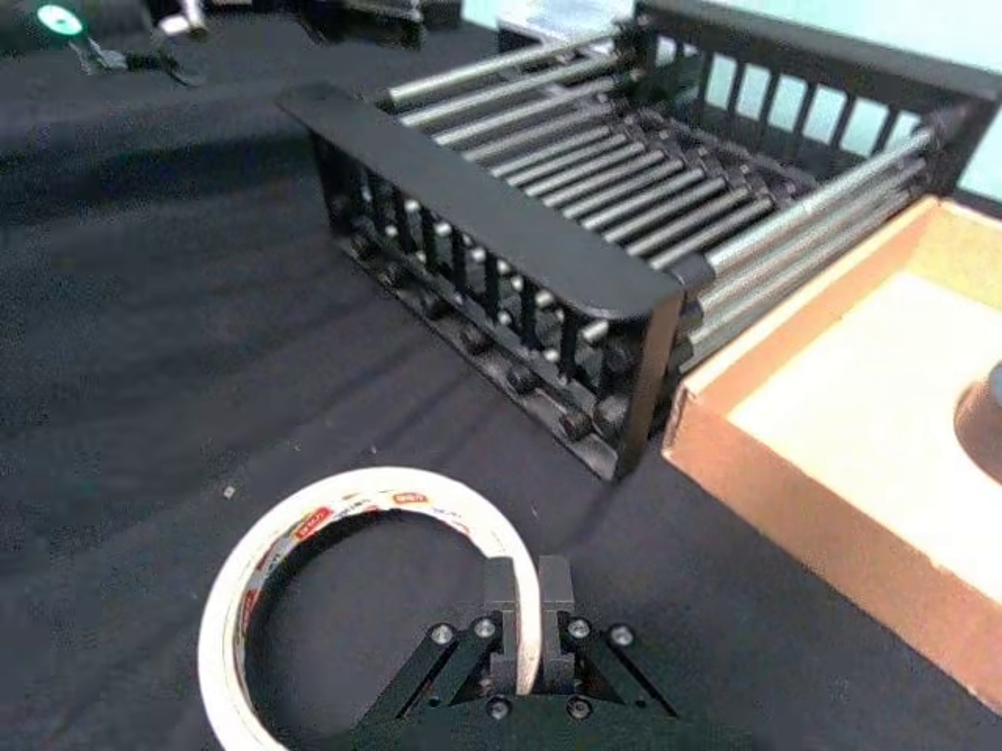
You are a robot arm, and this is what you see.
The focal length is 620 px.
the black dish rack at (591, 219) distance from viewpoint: 338mm
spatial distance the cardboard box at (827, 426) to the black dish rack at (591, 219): 163mm
